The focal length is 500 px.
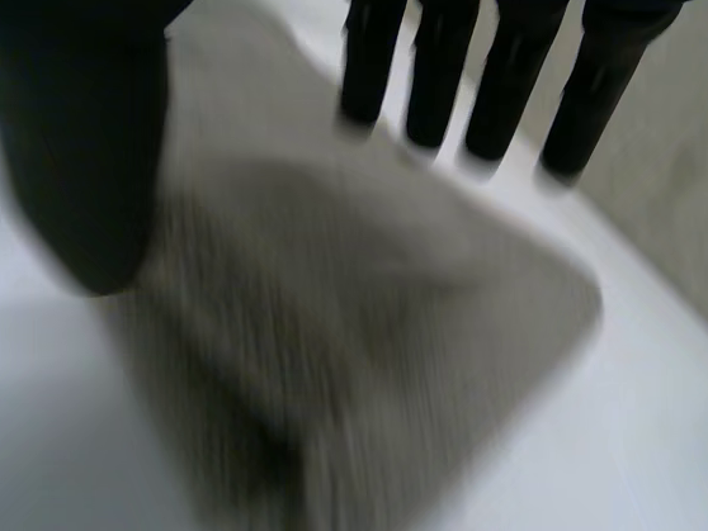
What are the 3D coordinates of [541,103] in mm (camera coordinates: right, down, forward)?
(255, -222, 674)

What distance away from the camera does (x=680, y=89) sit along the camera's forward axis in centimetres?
56.7

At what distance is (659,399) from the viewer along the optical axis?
0.326m

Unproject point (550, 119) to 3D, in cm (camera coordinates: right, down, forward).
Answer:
(26.5, -19.8, 66.9)

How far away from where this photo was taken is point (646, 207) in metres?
0.600

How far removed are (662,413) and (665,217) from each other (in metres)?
0.357

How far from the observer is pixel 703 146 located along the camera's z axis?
0.556 meters

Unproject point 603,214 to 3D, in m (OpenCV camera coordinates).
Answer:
(0.319, -0.065, 0.632)

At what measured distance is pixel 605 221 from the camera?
625 mm

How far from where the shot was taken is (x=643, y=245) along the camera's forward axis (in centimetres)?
60.4

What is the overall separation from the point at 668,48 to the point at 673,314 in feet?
1.040

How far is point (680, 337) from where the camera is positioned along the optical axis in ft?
1.503

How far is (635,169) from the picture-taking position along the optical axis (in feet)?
1.985

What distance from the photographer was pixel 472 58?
73.0 cm

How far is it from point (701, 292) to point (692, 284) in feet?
0.040
